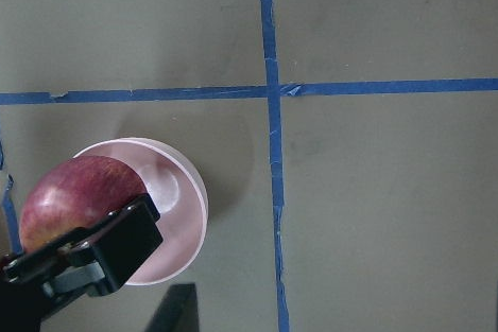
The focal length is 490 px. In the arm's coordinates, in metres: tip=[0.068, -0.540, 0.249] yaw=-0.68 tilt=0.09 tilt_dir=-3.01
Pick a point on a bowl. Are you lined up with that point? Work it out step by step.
Bowl: at (172, 179)
Going straight down, the gripper lands at: (342, 136)
Error right in the image ≈ -0.145 m
Error up in the image ≈ -0.037 m
Image right, in the arm's axes = (cos(yaw), sin(yaw)) = (cos(-0.68), sin(-0.68)) = (0.778, -0.629)
Image up, in the arm's axes = (-sin(yaw), cos(yaw)) = (0.629, 0.778)
Move = error right × image right + error up × image up = -0.145 × (0.778, -0.629) + (-0.037) × (0.629, 0.778) = (-0.136, 0.062) m
Goal = tip + move = (0.068, -0.540) + (-0.136, 0.062) = (-0.068, -0.478) m
Distance to move = √((-0.136)² + 0.062²) = 0.149 m
Lined up (within 0.02 m)? 0.149 ≥ 0.02, so no
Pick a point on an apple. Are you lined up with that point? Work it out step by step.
Apple: at (80, 190)
Going straight down, the gripper lands at: (342, 136)
Error right in the image ≈ -0.170 m
Error up in the image ≈ -0.013 m
Image right, in the arm's axes = (cos(yaw), sin(yaw)) = (cos(-0.68), sin(-0.68)) = (0.778, -0.629)
Image up, in the arm's axes = (-sin(yaw), cos(yaw)) = (0.629, 0.778)
Move = error right × image right + error up × image up = -0.170 × (0.778, -0.629) + (-0.013) × (0.629, 0.778) = (-0.140, 0.097) m
Goal = tip + move = (0.068, -0.540) + (-0.140, 0.097) = (-0.072, -0.443) m
Distance to move = √((-0.140)² + 0.097²) = 0.170 m
Lined up (within 0.02 m)? 0.170 ≥ 0.02, so no
